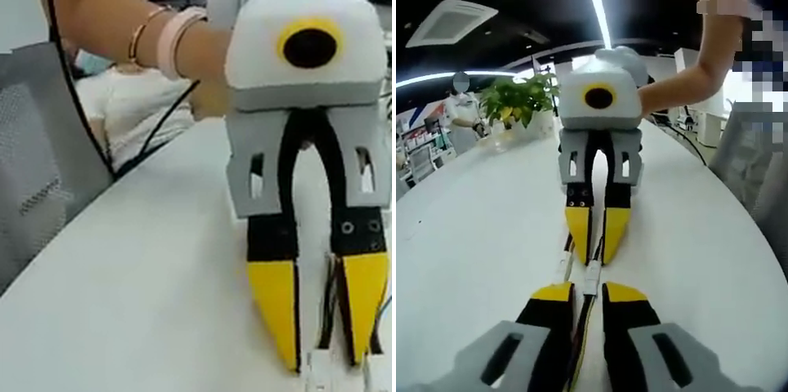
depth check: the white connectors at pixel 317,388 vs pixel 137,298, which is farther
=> pixel 137,298
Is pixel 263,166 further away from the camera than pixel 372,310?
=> yes
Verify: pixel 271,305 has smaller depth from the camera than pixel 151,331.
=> yes
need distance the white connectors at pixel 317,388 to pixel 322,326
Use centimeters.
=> 4.4cm
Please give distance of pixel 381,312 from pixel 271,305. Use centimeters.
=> 6.6cm
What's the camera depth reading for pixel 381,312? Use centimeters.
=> 14.5cm
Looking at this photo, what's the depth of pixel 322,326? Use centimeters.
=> 14.6cm
